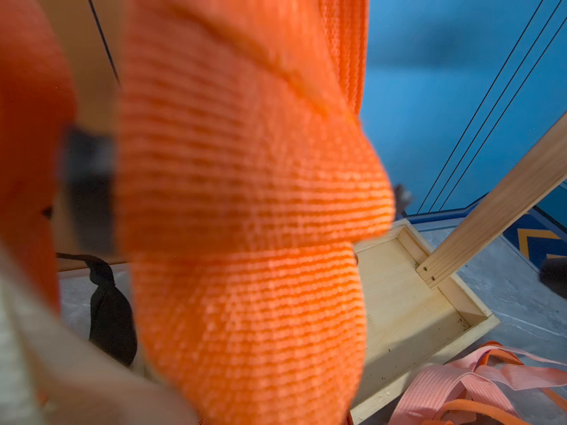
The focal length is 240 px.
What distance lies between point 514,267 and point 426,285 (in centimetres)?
25.9

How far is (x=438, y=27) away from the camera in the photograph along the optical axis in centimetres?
33.0

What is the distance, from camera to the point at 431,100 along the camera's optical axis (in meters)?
0.407

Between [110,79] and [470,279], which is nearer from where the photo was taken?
[110,79]

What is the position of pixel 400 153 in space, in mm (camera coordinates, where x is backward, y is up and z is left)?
(-475, 113, -239)

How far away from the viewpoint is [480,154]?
1.727 ft

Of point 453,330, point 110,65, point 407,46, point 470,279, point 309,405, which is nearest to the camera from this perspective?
point 309,405

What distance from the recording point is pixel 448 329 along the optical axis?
0.429 meters

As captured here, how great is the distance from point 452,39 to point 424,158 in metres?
0.211

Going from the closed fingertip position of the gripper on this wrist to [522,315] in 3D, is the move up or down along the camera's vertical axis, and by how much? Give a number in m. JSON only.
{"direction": "down", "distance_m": 0.145}

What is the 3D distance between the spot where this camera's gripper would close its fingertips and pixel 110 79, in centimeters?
35.2

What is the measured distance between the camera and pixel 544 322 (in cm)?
45.5

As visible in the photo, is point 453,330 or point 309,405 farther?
point 453,330

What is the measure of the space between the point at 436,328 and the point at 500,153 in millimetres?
419

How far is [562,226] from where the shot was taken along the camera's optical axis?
1.797ft

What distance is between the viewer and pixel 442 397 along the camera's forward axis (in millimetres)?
294

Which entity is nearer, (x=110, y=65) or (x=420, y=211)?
(x=110, y=65)

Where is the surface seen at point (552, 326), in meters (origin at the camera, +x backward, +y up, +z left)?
(-0.449, -0.210, -0.528)

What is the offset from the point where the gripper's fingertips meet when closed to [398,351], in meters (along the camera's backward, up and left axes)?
(-0.301, -0.170, -0.190)

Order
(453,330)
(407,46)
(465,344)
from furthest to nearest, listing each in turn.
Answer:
(453,330), (465,344), (407,46)

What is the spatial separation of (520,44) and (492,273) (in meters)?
0.429

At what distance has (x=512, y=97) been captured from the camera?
0.440 m

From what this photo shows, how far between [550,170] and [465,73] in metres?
0.208

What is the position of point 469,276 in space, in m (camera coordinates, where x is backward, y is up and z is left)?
(-0.517, -0.134, -0.415)

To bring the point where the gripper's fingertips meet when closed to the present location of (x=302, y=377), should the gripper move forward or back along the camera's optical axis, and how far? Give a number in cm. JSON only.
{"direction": "back", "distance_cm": 4.2}

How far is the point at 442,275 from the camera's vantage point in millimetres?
445

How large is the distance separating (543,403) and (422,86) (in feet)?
1.681
